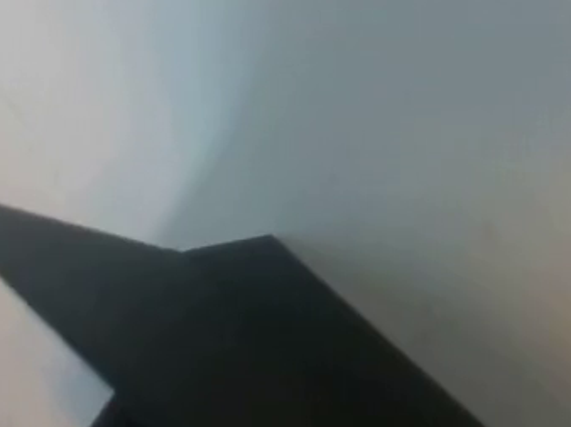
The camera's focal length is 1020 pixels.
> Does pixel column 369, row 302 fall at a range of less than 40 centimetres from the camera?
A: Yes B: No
A
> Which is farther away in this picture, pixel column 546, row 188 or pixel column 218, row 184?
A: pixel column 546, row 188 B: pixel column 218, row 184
B
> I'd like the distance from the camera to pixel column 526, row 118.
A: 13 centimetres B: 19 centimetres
B
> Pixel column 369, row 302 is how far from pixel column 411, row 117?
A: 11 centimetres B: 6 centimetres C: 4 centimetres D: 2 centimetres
C
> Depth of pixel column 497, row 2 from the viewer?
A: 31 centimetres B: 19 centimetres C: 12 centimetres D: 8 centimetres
B
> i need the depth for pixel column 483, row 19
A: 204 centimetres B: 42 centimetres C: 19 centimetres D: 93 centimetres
C
